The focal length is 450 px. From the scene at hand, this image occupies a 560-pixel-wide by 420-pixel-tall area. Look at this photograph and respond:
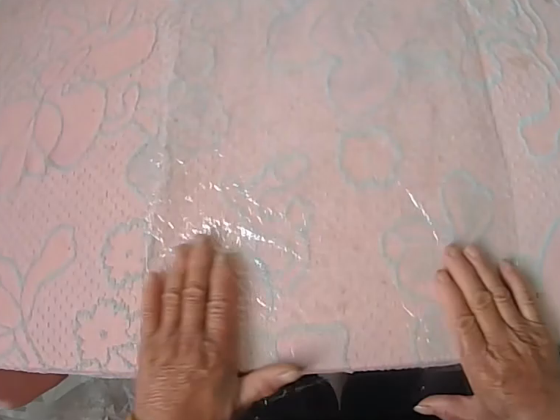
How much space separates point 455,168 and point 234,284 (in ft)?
0.682

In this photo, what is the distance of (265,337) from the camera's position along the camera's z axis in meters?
0.335

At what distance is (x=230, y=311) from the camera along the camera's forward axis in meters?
0.332

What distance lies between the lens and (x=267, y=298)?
0.345 metres

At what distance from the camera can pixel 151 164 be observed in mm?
393

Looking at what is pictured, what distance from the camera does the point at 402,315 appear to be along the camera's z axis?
0.330 meters

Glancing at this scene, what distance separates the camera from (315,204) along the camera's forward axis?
0.366m

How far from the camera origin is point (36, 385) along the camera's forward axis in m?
0.533

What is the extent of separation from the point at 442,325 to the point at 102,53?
16.97 inches

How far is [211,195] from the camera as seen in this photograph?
377mm

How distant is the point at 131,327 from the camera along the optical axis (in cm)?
34.8

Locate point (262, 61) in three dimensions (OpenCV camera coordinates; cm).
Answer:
(-1.4, -14.3, 41.6)

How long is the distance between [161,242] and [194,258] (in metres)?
0.039

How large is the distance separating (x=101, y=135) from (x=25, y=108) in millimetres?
122

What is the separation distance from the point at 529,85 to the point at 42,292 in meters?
0.504

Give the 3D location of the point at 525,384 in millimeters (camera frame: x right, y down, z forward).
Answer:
(182, 120, 274)

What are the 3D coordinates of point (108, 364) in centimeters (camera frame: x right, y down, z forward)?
(-14.2, 12.8, 34.1)
